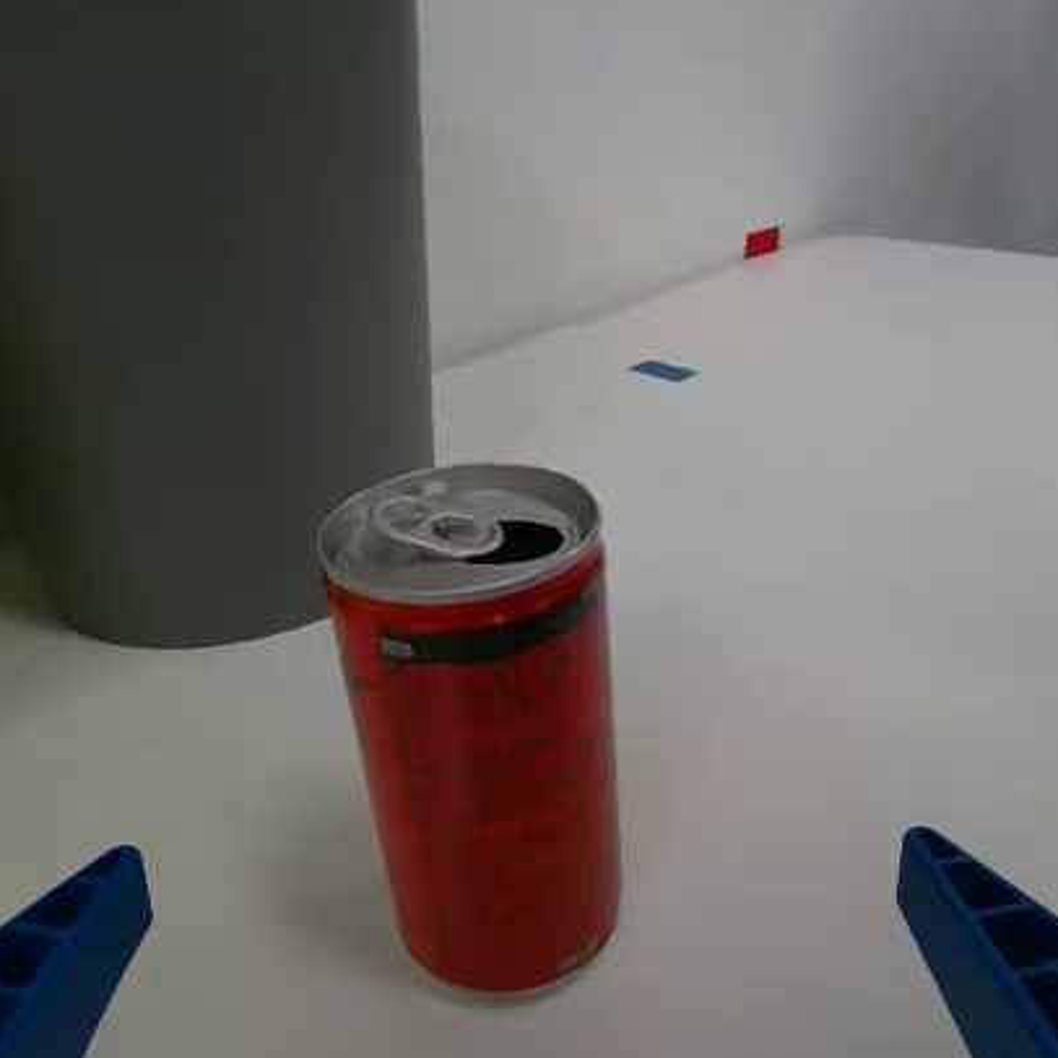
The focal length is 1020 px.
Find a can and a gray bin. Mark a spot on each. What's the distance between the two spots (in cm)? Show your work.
Can: pixel (484, 729), depth ≈ 18.0 cm
Gray bin: pixel (170, 235), depth ≈ 28.2 cm
Offset across the image ≈ 15.3 cm
Depth offset = 28.2 - 18.0 = 10.2 cm
Distance = √(offset across the image² + depth offset²) = √(15.3² + 10.2²) = 18.4 cm
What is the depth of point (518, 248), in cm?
60.8
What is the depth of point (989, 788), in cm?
26.2
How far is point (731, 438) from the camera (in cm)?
47.8
